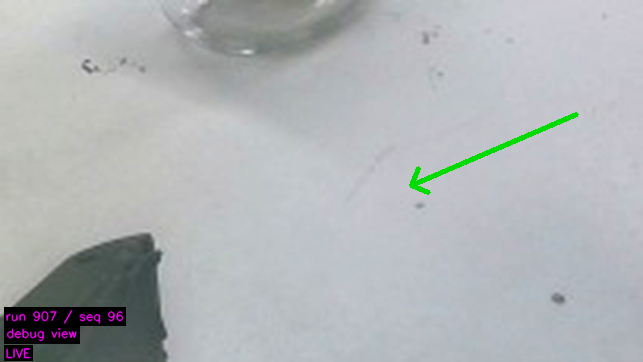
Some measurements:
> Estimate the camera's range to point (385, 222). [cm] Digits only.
18.2
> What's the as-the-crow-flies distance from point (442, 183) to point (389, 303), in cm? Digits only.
4.3
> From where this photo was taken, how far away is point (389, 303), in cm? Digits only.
16.2
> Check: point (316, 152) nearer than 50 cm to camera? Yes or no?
Yes
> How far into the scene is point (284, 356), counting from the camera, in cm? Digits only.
15.6
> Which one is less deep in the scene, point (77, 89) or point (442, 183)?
point (442, 183)
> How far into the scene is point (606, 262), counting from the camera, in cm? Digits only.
15.9
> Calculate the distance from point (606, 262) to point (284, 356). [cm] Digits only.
7.9
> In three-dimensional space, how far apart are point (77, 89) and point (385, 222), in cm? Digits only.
14.1
